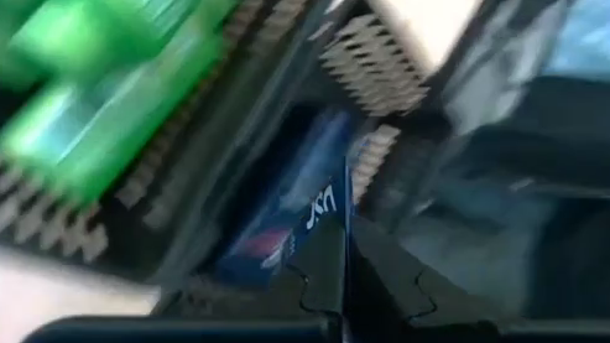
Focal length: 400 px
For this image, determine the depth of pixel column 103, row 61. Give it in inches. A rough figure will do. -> Pixel column 103, row 61 sits about 5 inches away.
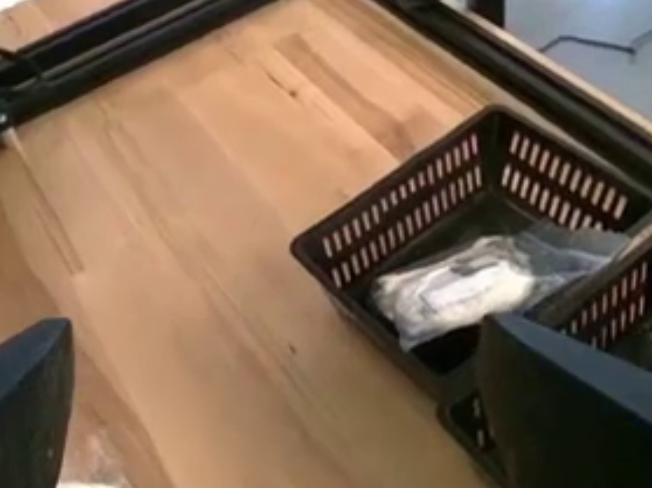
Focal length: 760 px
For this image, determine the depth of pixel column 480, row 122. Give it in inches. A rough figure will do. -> Pixel column 480, row 122 sits about 18 inches away.
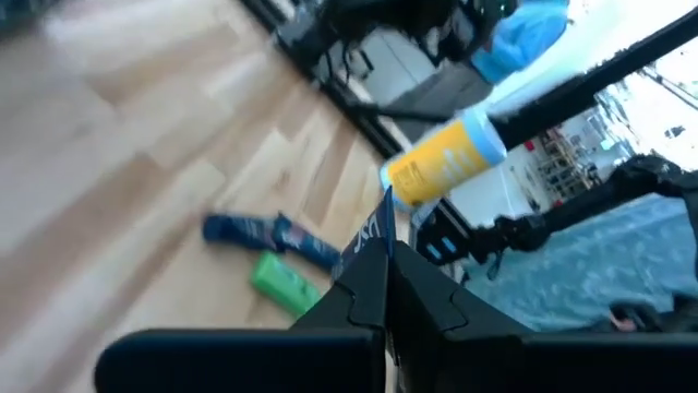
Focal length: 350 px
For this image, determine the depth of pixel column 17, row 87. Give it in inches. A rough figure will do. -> Pixel column 17, row 87 sits about 11 inches away.
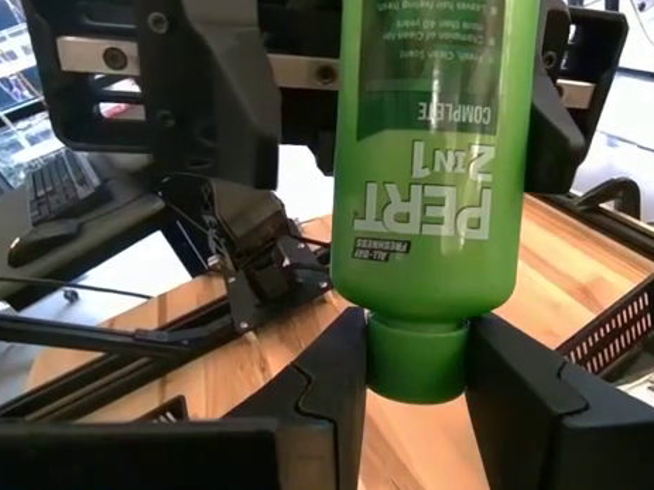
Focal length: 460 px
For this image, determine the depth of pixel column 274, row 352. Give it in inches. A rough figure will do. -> Pixel column 274, row 352 sits about 21 inches away.
